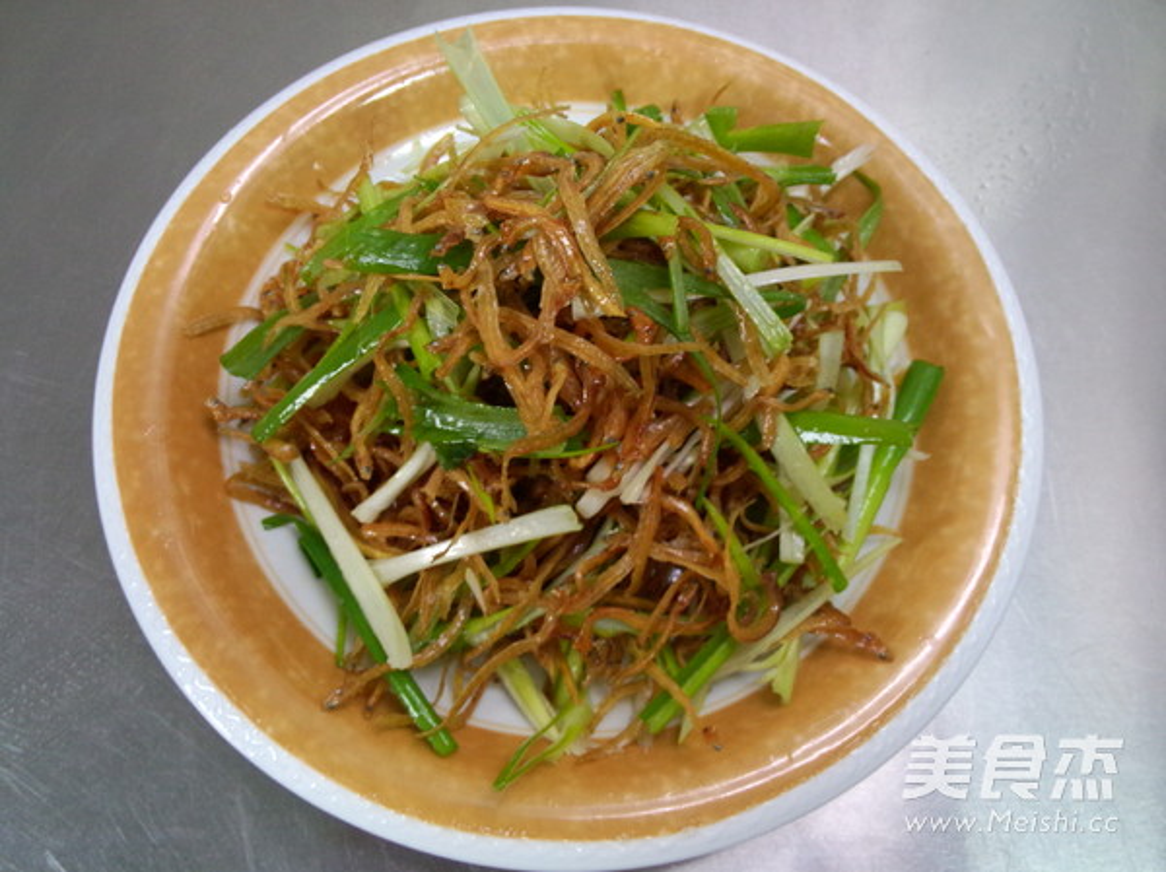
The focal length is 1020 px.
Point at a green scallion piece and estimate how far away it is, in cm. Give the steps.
Location: (786, 505)
Edge pixels: (718, 420), (846, 585)
Size in the image = √((846 - 718)² + (585 - 420)²) = 209 px
True size ≈ 5.3 cm
Depth = focal length × true size / size in the image = 1020 × 5.3 / 209 = 25.9 cm
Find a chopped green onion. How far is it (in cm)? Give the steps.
Location: (374, 645)
Edge pixels: (296, 519), (447, 754)
Size in the image = √((447 - 296)² + (754 - 519)²) = 279 px
True size ≈ 7.2 cm
Depth = focal length × true size / size in the image = 1020 × 7.2 / 279 = 26.3 cm
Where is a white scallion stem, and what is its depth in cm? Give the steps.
Location: (354, 568)
Edge pixels: (294, 461), (409, 667)
Size in the image = √((409 - 294)² + (667 - 461)²) = 236 px
True size ≈ 6.0 cm
Depth = focal length × true size / size in the image = 1020 × 6.0 / 236 = 25.9 cm
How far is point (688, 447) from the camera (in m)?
0.258
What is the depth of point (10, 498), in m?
0.353
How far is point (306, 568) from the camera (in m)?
0.283
